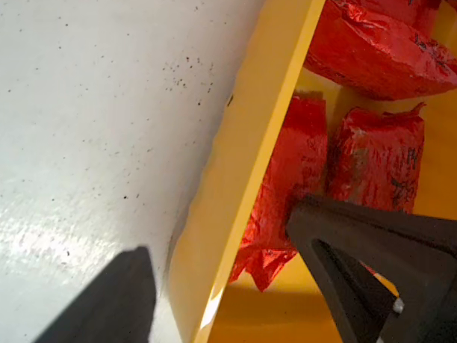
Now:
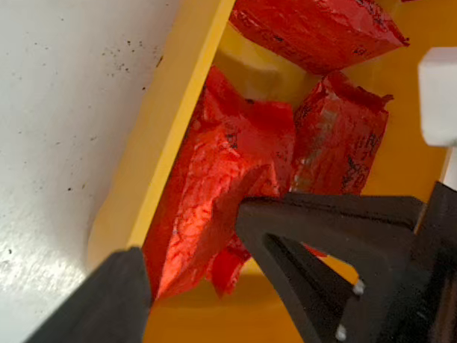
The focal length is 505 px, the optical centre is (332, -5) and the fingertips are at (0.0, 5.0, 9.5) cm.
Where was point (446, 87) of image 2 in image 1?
out of view
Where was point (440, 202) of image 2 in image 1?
out of view
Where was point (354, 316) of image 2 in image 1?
[392, 332]
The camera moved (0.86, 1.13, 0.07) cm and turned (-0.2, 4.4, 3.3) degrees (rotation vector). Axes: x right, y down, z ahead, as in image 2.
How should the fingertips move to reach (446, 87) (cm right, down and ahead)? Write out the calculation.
In image 1: out of view, so can't triangulate
Depth by eye ≈ 17.5 cm
Right of the camera ≈ 3.9 cm
Down from the camera ≈ 3.0 cm
From the fingertips = (right, down, depth) - fingertips = (3.9, 3.0, 17.5) - (0.0, 5.0, 9.5) = (3.9, -2.0, 8.0) cm
Would the fingertips close on that exact spot? no
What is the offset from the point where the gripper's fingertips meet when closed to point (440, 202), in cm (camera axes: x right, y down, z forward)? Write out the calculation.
In image 1: out of view, so can't triangulate
Depth by eye ≈ 22.6 cm
Right of the camera ≈ 4.9 cm
Down from the camera ≈ 8.7 cm
From the fingertips = (right, down, depth) - fingertips = (4.9, 8.7, 22.6) - (0.0, 5.0, 9.5) = (4.9, 3.7, 13.1) cm
Would the fingertips close on that exact spot? no
